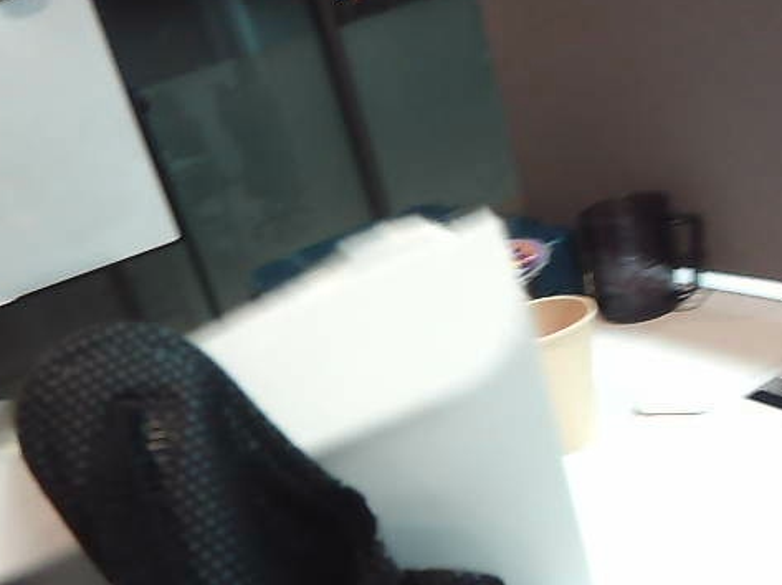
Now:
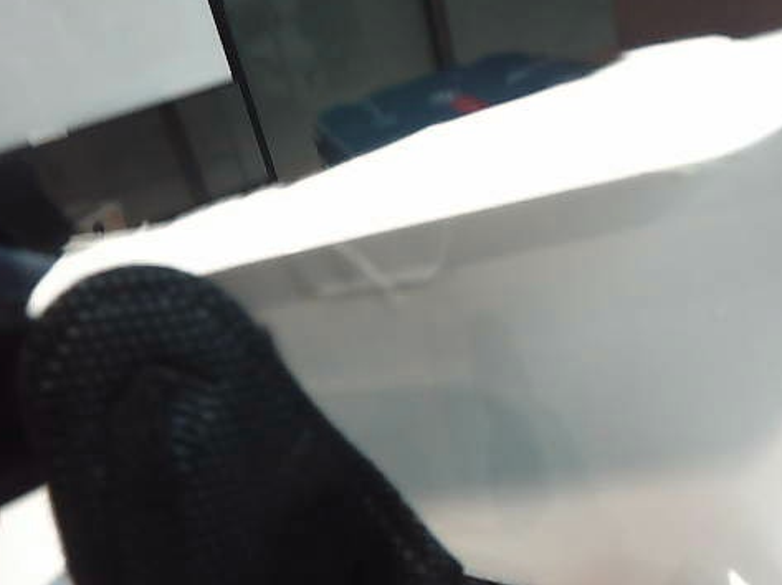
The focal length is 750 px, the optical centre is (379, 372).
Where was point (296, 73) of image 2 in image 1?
[241, 229]
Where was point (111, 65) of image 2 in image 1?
[60, 231]
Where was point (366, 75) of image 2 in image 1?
[307, 227]
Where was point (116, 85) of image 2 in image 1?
[65, 249]
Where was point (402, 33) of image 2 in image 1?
[339, 189]
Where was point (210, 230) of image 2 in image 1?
moved
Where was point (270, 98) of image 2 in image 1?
[216, 253]
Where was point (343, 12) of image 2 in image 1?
[282, 173]
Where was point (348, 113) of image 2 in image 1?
[279, 266]
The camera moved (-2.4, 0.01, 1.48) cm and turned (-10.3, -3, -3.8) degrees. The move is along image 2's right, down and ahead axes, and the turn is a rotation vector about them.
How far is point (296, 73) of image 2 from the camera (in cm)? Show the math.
In image 1: (241, 229)
Lens distortion: small
With the camera's turn undone = (241, 229) rotated by (10.3, 3, 3.8) degrees = (290, 76)
Parallax in x = 290 - 296 = -6 px, too small to triangulate
Estimated depth ≈ 258.5 cm
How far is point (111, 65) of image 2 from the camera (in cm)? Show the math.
In image 1: (60, 231)
Lens distortion: small
With the camera's turn undone = (60, 231) rotated by (10.3, 3, 3.8) degrees = (105, 69)
Parallax in x = 105 - 111 = -6 px, too small to triangulate
Estimated depth ≈ 222.1 cm
